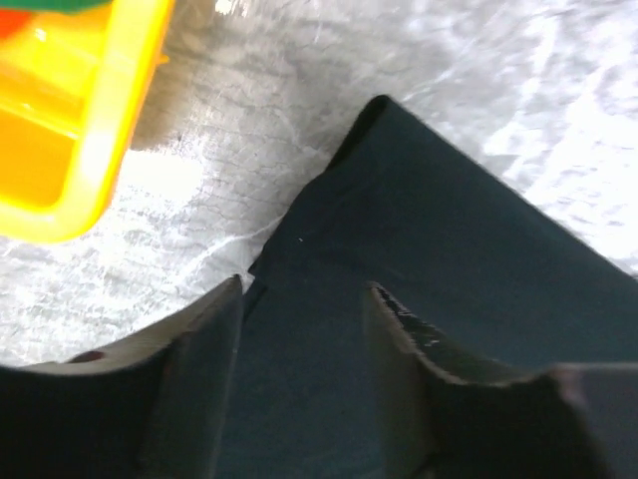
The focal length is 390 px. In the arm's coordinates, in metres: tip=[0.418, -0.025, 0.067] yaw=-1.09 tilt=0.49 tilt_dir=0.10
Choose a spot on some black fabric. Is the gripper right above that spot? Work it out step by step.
Black fabric: pixel (402, 214)
Spot straight below the gripper: (285, 232)
Error right in the picture ≈ 0.060 m
Error up in the picture ≈ 0.007 m
Picture right, in the arm's axes = (cos(yaw), sin(yaw)) = (cos(-1.09), sin(-1.09)) = (0.462, -0.887)
Picture up, in the arm's axes = (-sin(yaw), cos(yaw)) = (0.887, 0.462)
Move = error right × picture right + error up × picture up = 0.060 × (0.462, -0.887) + 0.007 × (0.887, 0.462) = (0.034, -0.050) m
Target = tip + move = (0.418, -0.025) + (0.034, -0.050) = (0.452, -0.075) m
Distance to move = √(0.034² + (-0.050)²) = 0.060 m
Lined up (within 0.02 m)? 0.060 ≥ 0.02, so no
